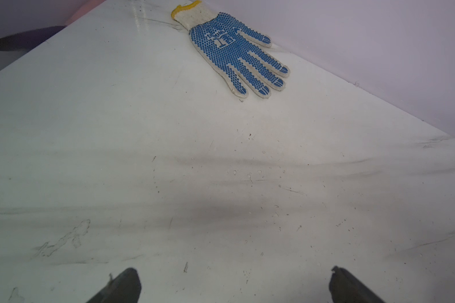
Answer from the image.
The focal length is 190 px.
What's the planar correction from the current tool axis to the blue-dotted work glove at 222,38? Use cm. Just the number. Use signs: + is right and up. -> (-2.8, 12.6)
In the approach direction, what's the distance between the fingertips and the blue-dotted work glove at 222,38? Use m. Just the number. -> 0.340
